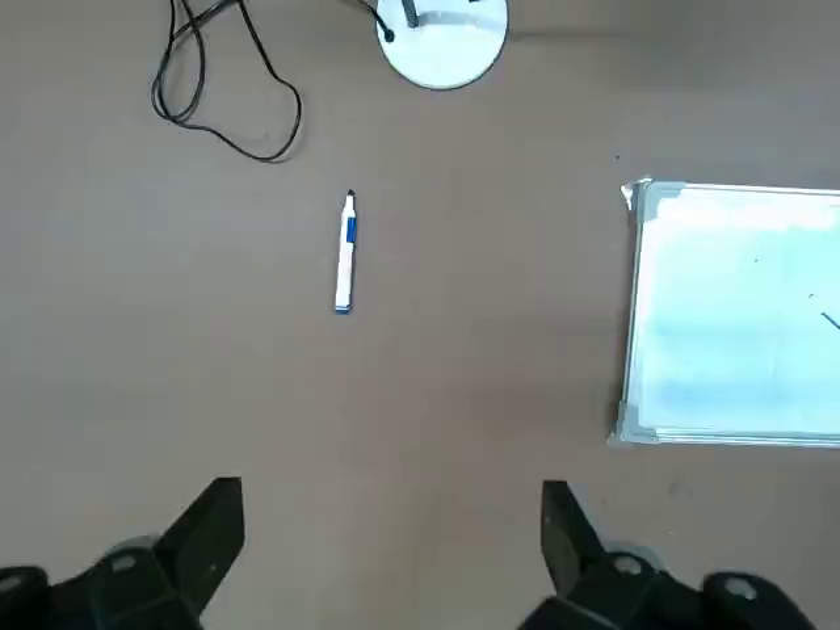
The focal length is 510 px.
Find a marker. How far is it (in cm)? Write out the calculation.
Location: (348, 215)
Edge pixels: (342, 313), (350, 191)
Apparent size = sqrt((350 - 342)^2 + (313 - 191)^2) = 122 px
Physical size: about 13.5 cm
Distance from the camera = focal length * physical size / apparent size = 510 * 13.5 / 122 = 56.4 cm
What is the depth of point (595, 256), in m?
0.572
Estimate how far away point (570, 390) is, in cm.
59.0
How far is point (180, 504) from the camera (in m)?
0.603
